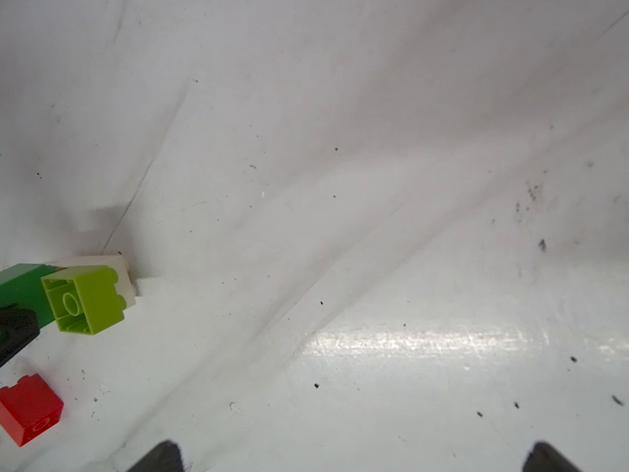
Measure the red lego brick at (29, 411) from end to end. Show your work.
Real span ≈ 4.5 cm
Endpoints: (12, 387), (43, 431)
Span in the image = √((43 - 12)² + (431 - 387)²) = 54 px
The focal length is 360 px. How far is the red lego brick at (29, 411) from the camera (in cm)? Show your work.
Distance from the camera = focal length · real span / span in the image = 360 · 4.5 / 54 = 30.0 cm
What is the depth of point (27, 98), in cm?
22.8
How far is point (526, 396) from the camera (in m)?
0.157
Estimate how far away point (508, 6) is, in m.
0.120
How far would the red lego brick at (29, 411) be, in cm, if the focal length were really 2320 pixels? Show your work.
Distance from the camera = focal length · real span / span in the image = 2320 · 4.5 / 54 = 193.3 cm
